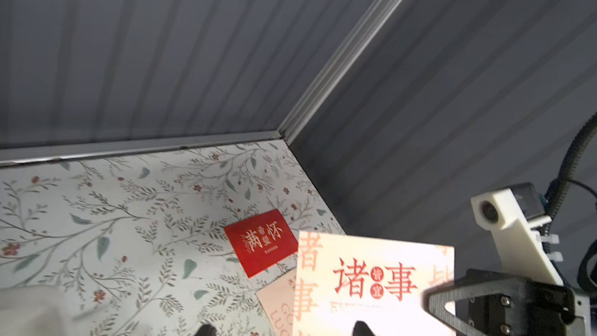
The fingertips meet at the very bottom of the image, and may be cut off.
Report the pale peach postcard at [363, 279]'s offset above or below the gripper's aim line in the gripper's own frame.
Down: 11.1 centimetres
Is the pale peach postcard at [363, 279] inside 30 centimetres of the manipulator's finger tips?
Yes
